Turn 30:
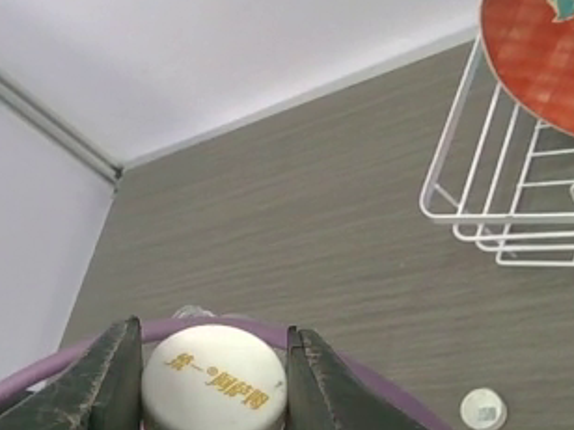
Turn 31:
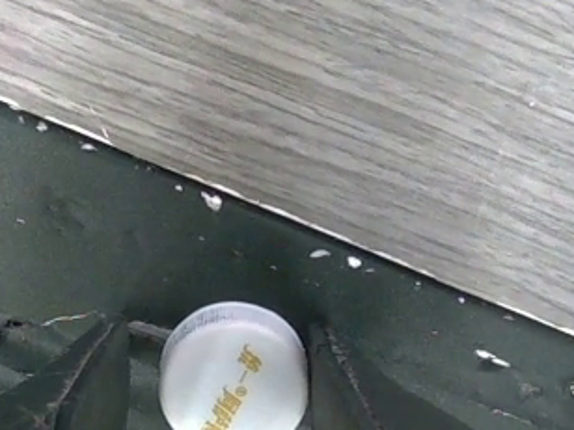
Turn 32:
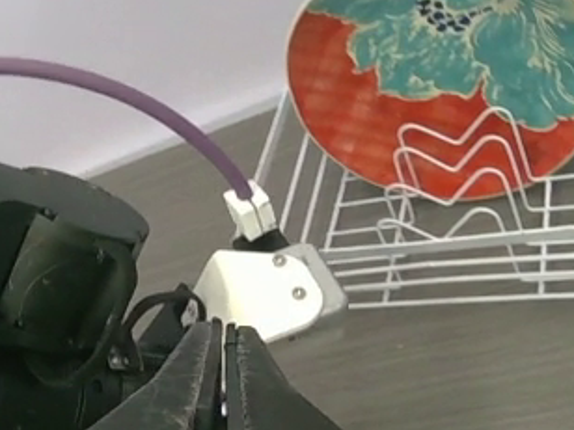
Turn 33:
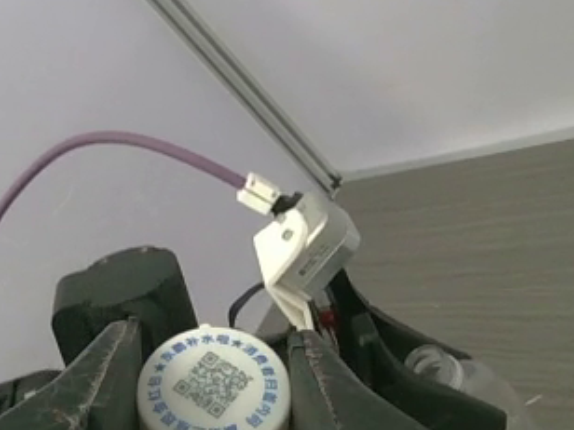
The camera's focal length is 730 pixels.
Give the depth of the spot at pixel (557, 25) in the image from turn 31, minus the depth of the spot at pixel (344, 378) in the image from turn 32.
-40.2 centimetres.
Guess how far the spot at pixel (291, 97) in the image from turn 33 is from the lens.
106.0 centimetres.
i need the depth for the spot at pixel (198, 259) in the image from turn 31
14.7 centimetres.
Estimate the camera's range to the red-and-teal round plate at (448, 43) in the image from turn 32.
51.1 centimetres.
